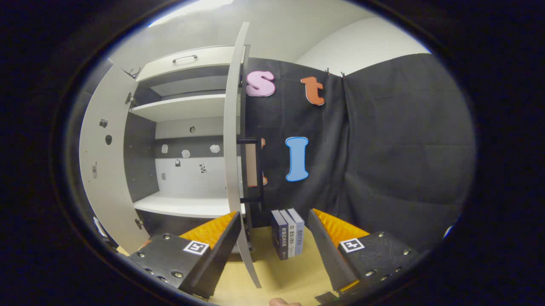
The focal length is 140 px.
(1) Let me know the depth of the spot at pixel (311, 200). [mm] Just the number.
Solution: 882
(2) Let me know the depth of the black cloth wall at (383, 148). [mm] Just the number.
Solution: 587
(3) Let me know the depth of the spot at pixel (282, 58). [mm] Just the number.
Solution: 1730
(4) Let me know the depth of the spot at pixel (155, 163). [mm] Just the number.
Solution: 509
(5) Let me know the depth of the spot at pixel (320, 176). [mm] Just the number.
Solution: 856
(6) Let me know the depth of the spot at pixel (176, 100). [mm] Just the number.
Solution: 377
